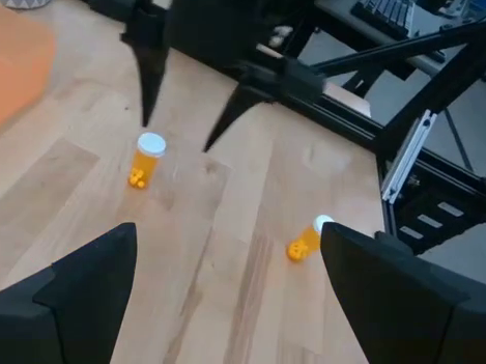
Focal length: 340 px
The round white cap at <150, 141> remains still. In the picture, must the bottle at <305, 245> travel down or up to get to it?
up
quick check: gripper to the left of the round white cap at <150, 141>?
no
To put the bottle where the round white cap at <150, 141> is, should it go right or left in the photo?
left
fingertips past the bottle after moving the gripper 40 cm forward?
yes
would the gripper's fingertips end up short of the round white cap at <150, 141> after going 40 cm forward?
no
